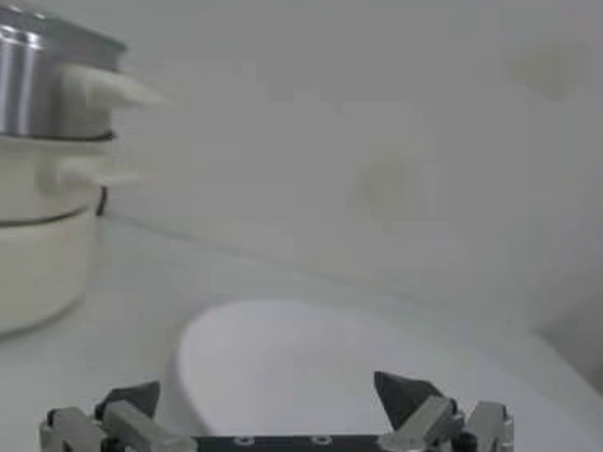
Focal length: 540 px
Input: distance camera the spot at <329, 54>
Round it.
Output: 69 centimetres
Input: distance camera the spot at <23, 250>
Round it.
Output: 35 centimetres
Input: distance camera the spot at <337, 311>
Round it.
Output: 53 centimetres
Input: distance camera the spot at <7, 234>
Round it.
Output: 34 centimetres
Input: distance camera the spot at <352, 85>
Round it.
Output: 70 centimetres
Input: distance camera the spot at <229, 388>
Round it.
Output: 37 centimetres
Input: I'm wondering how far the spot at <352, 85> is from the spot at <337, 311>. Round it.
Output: 31 centimetres
